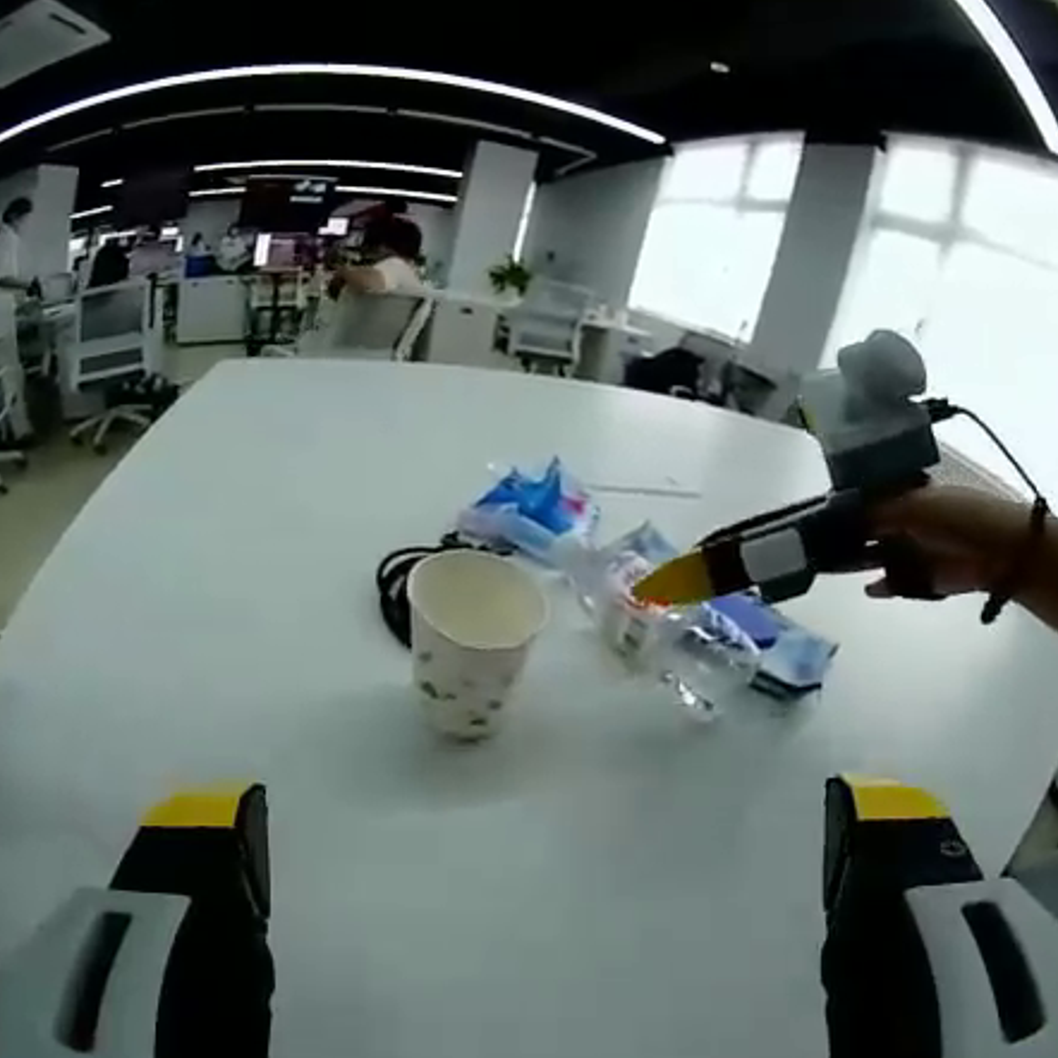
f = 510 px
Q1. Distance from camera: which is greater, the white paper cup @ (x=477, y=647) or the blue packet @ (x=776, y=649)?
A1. The blue packet is further away.

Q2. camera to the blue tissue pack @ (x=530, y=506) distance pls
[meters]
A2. That's 0.44 m.

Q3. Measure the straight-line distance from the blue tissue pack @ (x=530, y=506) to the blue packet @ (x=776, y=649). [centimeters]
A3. Roughly 24 cm.

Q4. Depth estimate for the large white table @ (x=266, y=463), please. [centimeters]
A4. Close to 48 cm.

